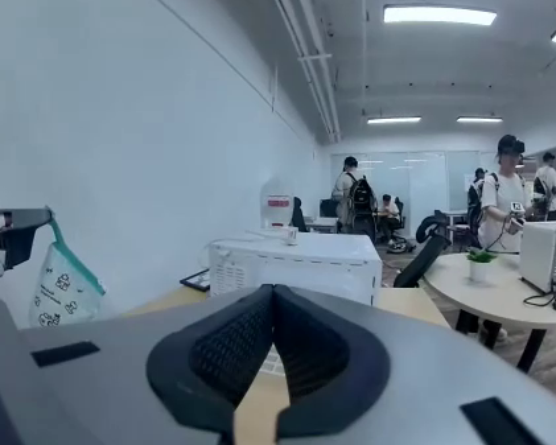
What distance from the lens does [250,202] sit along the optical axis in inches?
66.86

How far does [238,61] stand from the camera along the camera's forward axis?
50.49 inches

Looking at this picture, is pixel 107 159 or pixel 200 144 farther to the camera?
pixel 200 144

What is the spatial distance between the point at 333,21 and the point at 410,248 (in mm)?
4540

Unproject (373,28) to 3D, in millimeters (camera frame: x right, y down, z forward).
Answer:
(1492, -2843, 1979)

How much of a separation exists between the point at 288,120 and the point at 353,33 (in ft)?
6.034

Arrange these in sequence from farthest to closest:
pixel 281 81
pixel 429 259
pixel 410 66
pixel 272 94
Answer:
pixel 410 66 > pixel 281 81 > pixel 272 94 > pixel 429 259

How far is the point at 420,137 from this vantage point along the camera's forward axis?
428.3 centimetres

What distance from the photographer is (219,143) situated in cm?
122.3

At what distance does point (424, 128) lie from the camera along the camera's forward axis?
4187 mm

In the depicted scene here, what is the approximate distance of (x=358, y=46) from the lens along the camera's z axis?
8.087 ft

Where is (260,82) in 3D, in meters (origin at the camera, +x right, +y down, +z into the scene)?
(-0.171, -1.411, 1.707)

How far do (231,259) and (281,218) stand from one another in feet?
4.393

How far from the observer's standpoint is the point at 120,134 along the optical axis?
611 millimetres

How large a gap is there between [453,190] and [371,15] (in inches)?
179.29

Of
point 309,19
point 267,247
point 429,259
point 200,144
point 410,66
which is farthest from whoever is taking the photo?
point 410,66

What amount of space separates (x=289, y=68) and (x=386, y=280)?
3.586 metres

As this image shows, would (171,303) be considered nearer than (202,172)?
Yes

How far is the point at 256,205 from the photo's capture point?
1.824m

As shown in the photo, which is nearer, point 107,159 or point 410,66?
point 107,159

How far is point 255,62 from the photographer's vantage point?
1553 mm

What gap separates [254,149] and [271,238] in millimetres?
1286

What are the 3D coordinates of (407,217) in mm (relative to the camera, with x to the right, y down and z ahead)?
(3399, -44, 4782)
